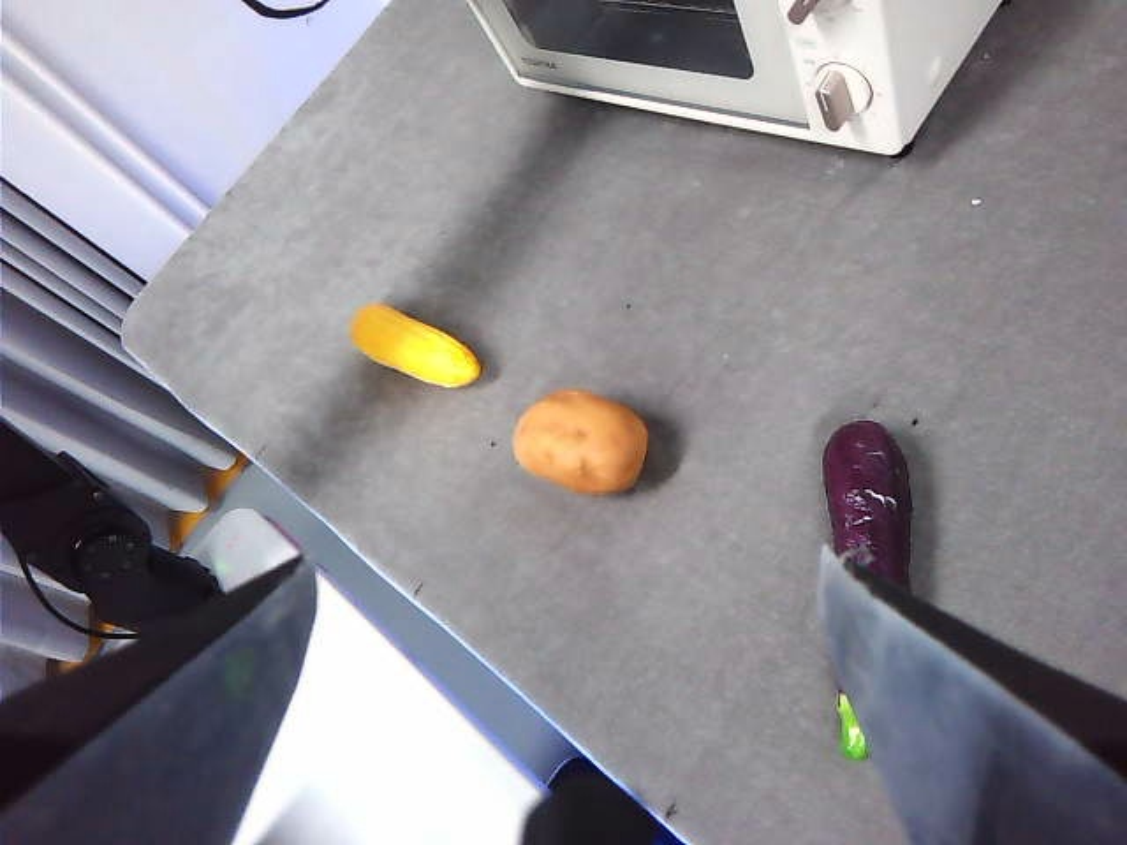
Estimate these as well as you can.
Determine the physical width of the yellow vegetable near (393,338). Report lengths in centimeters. roughly 4.0 centimeters
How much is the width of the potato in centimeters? roughly 6.0 centimeters
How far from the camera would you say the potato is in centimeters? roughly 47.4 centimeters
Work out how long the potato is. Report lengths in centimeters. roughly 8.4 centimeters
